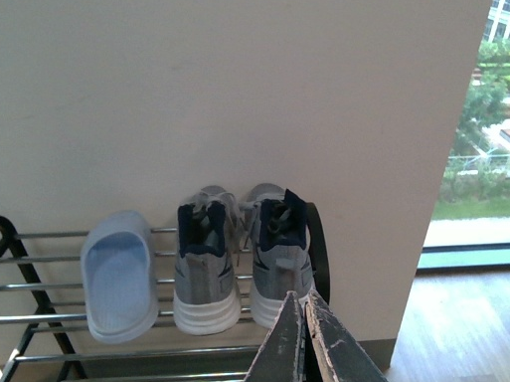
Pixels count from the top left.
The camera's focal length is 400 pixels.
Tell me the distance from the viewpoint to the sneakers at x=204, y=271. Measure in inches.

16.8in

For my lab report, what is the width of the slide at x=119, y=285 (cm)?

9.2cm

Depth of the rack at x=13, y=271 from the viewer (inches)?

25.0in

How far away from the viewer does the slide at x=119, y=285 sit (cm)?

50.5cm

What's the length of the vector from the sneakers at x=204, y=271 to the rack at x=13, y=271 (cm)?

40.4cm

